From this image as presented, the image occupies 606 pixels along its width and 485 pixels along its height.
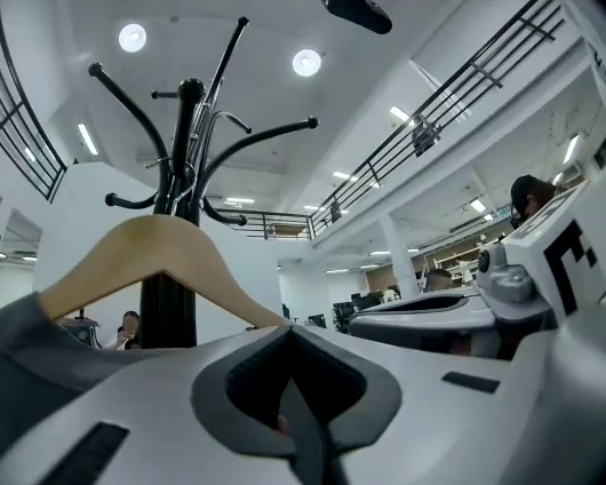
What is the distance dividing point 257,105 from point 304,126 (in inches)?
189.18

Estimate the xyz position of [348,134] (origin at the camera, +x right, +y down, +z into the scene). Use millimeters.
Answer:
(1283, -2979, 4287)

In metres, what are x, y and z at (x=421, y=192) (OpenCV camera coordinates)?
(2.071, -0.862, 2.673)

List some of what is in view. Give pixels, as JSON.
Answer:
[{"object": "hanger", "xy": [158, 251]}, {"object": "black coat rack", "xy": [188, 167]}]

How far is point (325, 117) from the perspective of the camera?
4.115 m

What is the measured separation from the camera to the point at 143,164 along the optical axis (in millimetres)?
3833

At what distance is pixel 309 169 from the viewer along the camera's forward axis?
5549 millimetres

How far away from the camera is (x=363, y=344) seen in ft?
0.253

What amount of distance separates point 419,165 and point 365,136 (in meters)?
2.418

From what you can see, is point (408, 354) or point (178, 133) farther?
point (178, 133)

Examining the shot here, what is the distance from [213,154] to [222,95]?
194.3 cm

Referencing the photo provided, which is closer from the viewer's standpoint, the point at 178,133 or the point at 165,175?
the point at 178,133

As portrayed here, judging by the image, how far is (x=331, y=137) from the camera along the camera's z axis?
4667 mm

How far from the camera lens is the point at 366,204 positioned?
3.611 meters

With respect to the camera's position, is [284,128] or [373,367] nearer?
[373,367]

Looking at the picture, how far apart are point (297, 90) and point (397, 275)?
15.268 feet

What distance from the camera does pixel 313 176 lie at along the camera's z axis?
17.949ft

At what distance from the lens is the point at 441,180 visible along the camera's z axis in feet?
7.784
